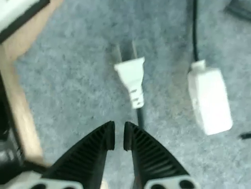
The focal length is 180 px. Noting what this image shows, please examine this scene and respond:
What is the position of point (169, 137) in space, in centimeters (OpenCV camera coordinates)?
(3.8, 4.1, 16.9)

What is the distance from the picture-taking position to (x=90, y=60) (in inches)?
5.56

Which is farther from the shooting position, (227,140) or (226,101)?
(227,140)

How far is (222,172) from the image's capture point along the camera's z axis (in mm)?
186

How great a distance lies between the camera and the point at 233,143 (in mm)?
177

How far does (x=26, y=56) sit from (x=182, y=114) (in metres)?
0.139

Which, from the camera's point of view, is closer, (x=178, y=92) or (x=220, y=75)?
(x=220, y=75)

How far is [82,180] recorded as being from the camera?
7.8 centimetres

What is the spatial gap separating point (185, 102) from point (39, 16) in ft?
0.443

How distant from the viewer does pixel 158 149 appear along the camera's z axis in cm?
9.8

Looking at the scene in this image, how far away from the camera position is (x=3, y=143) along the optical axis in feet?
0.509

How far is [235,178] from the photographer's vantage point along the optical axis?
0.190 meters

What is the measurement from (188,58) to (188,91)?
2.9 centimetres

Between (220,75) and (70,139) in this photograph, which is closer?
(220,75)

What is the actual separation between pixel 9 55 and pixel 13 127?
0.202 ft

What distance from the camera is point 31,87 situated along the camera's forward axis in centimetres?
14.4

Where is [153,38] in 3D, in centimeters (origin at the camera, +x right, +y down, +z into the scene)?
(1.9, -4.4, 14.0)
